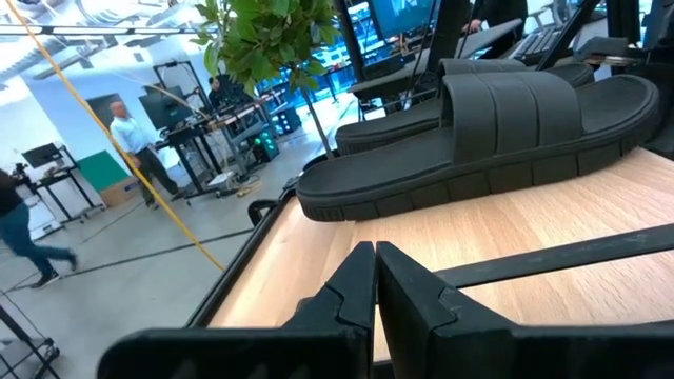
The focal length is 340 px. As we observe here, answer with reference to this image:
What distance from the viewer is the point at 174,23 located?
15.568ft

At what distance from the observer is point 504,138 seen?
221 mm

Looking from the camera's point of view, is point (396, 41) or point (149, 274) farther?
point (149, 274)

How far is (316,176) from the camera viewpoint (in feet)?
1.006

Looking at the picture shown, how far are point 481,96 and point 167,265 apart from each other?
3277 millimetres

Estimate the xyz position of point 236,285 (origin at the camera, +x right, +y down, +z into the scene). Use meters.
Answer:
(-0.168, 0.151, 0.554)

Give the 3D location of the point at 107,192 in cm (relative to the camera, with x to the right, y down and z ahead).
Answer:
(-353.9, -1.4, 516.0)

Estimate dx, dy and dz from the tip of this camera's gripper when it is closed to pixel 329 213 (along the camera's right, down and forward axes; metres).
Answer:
(-0.019, -0.003, 0.166)

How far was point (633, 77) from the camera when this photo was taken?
0.243 meters

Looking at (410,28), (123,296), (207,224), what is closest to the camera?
(410,28)

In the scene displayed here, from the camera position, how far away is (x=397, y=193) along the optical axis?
9.94 inches

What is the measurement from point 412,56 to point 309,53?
79.4cm

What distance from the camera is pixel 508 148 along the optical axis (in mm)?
223

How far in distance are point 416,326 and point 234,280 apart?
0.556m

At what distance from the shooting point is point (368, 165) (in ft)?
0.944

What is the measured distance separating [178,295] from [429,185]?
8.617 ft

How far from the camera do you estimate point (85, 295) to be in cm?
300.3

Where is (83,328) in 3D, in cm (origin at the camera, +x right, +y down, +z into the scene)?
(-187.2, 99.4, 246.6)

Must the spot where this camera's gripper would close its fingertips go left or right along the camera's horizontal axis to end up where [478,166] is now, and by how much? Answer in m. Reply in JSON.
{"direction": "right", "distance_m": 0.085}

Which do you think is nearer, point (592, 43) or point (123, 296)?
point (592, 43)

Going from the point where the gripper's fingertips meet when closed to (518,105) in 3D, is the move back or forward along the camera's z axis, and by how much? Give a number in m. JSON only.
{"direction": "forward", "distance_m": 0.109}

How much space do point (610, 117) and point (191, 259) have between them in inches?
123.77

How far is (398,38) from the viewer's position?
4.068 feet

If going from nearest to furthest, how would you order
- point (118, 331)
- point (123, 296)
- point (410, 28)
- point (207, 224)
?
point (410, 28) → point (118, 331) → point (123, 296) → point (207, 224)

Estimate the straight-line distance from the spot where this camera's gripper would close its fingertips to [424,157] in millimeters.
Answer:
170

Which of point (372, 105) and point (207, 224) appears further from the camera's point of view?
point (207, 224)

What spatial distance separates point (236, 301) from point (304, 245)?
14.3 centimetres
